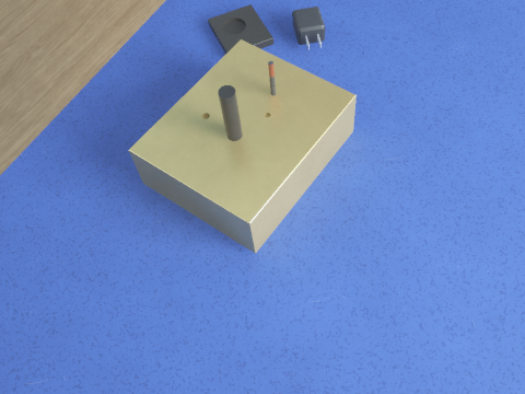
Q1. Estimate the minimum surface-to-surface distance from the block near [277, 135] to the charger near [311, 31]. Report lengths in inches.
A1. 2.4 inches.

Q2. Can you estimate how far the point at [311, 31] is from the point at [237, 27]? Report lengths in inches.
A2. 3.3 inches.

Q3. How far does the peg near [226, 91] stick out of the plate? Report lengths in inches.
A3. 2.1 inches.

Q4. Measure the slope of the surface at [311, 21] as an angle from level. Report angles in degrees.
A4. 1 degree.

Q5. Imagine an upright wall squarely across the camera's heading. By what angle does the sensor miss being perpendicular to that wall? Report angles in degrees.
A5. 32 degrees.

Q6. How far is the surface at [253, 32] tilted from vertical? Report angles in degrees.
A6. 90 degrees.

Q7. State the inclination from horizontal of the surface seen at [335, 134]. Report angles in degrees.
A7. 90 degrees.

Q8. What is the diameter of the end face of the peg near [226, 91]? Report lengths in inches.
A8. 0.5 inches.

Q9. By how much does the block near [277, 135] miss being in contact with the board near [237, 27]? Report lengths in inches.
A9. 1.2 inches.

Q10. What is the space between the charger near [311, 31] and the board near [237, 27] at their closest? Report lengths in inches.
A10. 1.0 inches.

